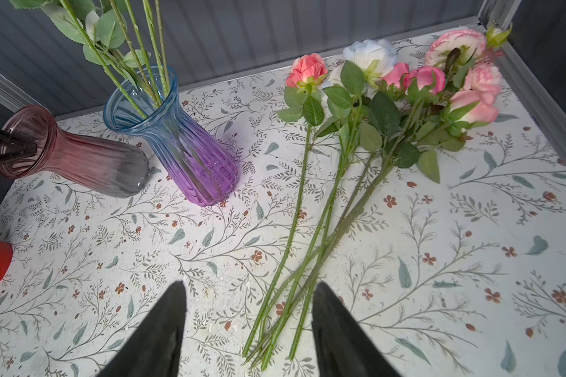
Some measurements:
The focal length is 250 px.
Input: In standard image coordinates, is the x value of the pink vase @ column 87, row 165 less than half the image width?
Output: yes
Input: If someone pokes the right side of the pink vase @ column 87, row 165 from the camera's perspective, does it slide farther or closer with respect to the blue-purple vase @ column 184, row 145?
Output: farther
